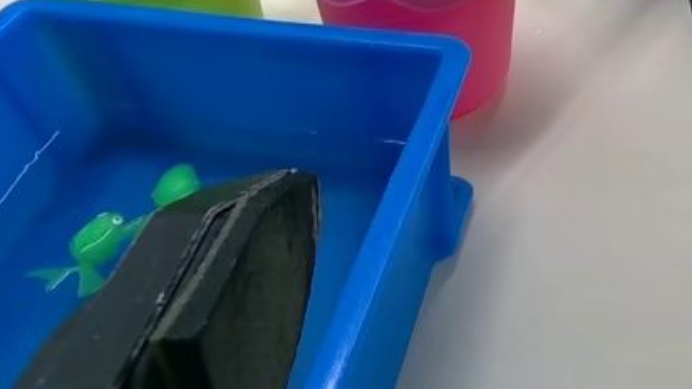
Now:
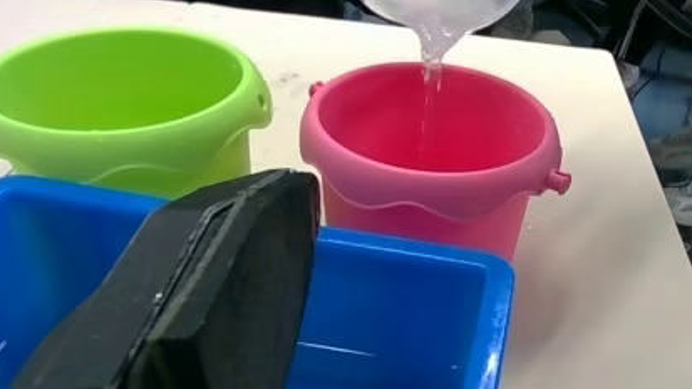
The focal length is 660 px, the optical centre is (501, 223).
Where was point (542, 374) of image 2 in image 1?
[531, 164]
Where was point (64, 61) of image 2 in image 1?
out of view
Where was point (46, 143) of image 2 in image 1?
out of view
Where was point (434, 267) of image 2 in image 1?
[397, 53]
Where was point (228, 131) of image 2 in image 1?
out of view
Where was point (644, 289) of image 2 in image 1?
[647, 83]
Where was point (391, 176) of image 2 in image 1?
out of view
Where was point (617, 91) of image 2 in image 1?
out of view
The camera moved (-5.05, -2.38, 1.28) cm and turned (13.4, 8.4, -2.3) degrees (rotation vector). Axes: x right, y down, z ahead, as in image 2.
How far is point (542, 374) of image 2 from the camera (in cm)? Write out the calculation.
Match in image 1: (531, 164)
Lens distortion: small
Corrected for the turn = (531, 164) rotated by (-13.4, -8.4, 2.3) degrees = (433, 319)
Shift in x = 433 − 542 = -109 px
Pixels from centre = 433 − 501 = -68 px
Depth = (focal length × move right − pixels from centre × move ahead) ÷ shift = (660 × (-5.05) − (-68) × 1.28) ÷ (-109) = (-3333 − (-87.04)) ÷ (-109) = -3245.96 ÷ (-109) = 29.8 cm
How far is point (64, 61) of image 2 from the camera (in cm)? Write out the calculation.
Match in image 1: out of view, so can't triangulate
Depth by eye ≈ 31.4 cm
